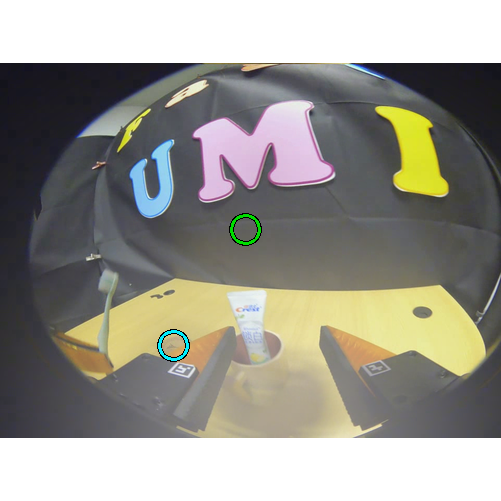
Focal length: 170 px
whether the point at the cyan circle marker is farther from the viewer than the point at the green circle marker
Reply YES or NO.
NO
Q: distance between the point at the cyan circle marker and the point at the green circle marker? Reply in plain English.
The straight-line distance between the point at the cyan circle marker and the point at the green circle marker is 386 millimeters.
